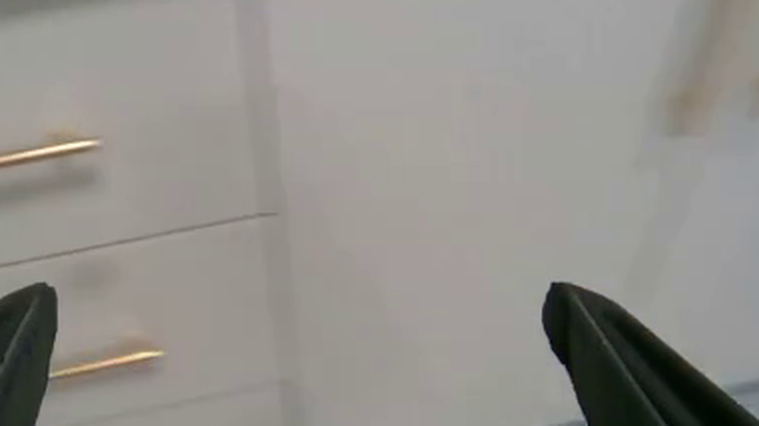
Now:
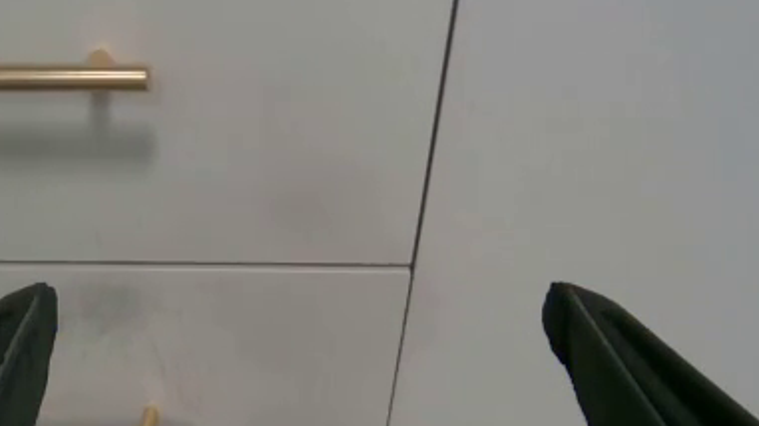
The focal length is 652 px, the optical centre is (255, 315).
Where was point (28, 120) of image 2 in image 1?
[20, 176]
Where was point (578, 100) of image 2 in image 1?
[331, 98]
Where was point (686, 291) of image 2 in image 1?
[432, 189]
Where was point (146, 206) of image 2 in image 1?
[98, 210]
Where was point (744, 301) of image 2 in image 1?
[468, 187]
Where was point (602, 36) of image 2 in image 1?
[332, 64]
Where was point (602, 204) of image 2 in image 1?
[364, 150]
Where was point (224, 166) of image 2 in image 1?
[139, 177]
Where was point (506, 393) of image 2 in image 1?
[347, 275]
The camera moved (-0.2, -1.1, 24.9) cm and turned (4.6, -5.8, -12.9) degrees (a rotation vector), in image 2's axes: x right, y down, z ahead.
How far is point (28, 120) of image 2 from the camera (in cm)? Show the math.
Same point in image 1: (20, 176)
Lens distortion: small
With the camera's turn undone = (20, 176) rotated by (-4.6, 5.8, 12.9) degrees = (124, 193)
Shift in x = 124 − 28 = 96 px
Pixels from centre = 124 − 255 = -131 px
Depth = (focal length × move right − pixels from centre × move ahead) ÷ shift = (652 × (-0.2) − (-131) × 24.9) ÷ 96 = (-130.4 − (-3261.9)) ÷ 96 = 3131.5 ÷ 96 = 32.6 cm
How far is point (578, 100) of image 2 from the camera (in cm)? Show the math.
Same point in image 1: (331, 98)
Lens distortion: small
With the camera's turn undone = (331, 98) rotated by (-4.6, 5.8, 12.9) degrees = (437, 180)
Shift in x = 437 − 578 = -141 px
Pixels from centre = 437 − 255 = 182 px
Depth = (focal length × move right − pixels from centre × move ahead) ÷ shift = (652 × (-0.2) − 182 × 24.9) ÷ (-141) = (-130.4 − 4531.8) ÷ (-141) = -4662.2 ÷ (-141) = 33.1 cm
